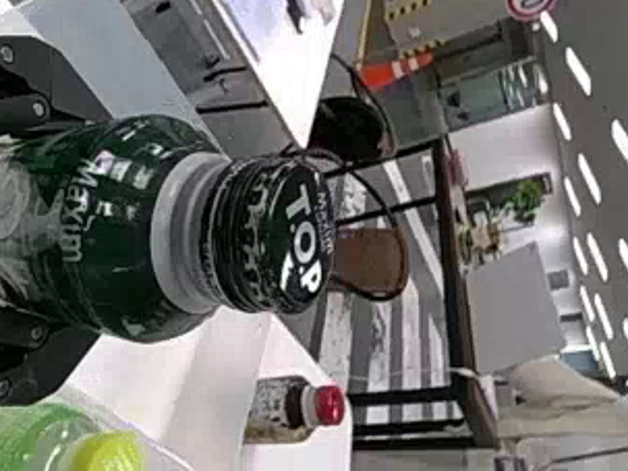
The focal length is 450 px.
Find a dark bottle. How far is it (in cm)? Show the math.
Pixel: (295, 407)
Opposite edges: (294, 376), (294, 442)
Apparent size = 442 - 376 = 66 px
Real size ≈ 6.2 cm
Depth = focal length · real size / apparent size = 450 · 6.2 / 66 = 42.3 cm
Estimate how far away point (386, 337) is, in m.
3.56
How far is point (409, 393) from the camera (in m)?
1.19
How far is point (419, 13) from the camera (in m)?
6.27
